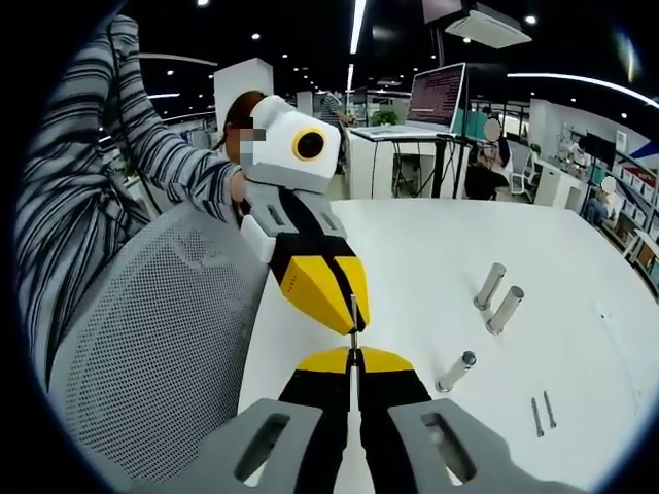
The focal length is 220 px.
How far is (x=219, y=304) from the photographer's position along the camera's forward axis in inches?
9.26

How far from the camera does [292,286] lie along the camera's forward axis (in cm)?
11.9

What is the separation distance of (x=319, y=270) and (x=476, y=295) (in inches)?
9.85

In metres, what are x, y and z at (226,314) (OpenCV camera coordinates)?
(-0.147, 0.079, 0.237)

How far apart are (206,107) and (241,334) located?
5112mm

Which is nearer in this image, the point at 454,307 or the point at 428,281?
the point at 454,307

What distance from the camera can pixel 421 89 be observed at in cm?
60.7

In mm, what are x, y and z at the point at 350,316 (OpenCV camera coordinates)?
(4, 34, 110)

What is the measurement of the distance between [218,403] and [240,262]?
0.195 metres

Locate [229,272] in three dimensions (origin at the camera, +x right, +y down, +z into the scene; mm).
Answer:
(-154, 28, 266)

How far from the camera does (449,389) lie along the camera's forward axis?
162 mm

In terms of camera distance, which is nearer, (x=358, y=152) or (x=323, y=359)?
(x=323, y=359)

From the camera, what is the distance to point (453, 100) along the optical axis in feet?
1.485

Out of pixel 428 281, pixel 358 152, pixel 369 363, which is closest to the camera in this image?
pixel 369 363

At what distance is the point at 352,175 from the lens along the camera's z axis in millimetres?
2060

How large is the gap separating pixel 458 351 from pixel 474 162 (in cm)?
232.7

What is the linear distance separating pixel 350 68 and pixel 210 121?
3341 millimetres

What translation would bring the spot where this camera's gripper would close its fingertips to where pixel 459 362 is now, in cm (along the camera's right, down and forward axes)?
(8.7, 2.5, 1.1)

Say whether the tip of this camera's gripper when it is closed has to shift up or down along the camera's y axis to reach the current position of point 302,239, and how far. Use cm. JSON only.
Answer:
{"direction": "up", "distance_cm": 6.9}

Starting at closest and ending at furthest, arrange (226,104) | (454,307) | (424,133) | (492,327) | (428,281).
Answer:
1. (492,327)
2. (454,307)
3. (428,281)
4. (424,133)
5. (226,104)

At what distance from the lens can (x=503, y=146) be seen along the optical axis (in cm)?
157.3

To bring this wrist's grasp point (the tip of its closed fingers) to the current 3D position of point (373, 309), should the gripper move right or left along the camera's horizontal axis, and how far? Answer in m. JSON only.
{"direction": "right", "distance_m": 0.033}

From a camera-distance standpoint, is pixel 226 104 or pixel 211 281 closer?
pixel 211 281

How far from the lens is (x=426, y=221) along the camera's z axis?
0.435 meters

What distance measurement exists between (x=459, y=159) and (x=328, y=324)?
191.5cm

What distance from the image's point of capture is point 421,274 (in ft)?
1.002

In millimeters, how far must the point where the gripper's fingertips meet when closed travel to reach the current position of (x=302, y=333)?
121
